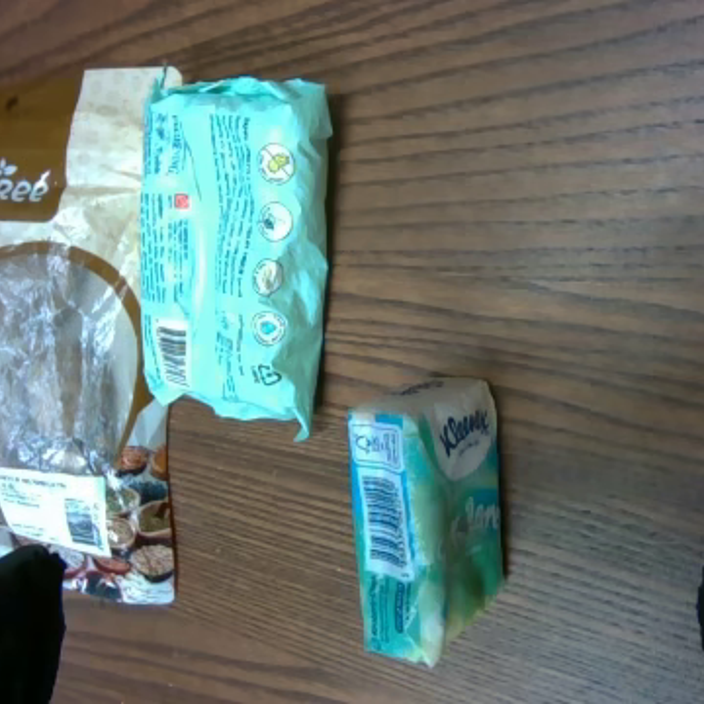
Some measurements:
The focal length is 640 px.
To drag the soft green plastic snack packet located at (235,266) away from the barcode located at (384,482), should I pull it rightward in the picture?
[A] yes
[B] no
B
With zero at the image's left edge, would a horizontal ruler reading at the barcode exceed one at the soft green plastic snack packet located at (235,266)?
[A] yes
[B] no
A
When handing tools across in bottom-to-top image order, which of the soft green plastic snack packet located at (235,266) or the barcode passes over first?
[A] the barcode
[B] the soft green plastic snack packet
A
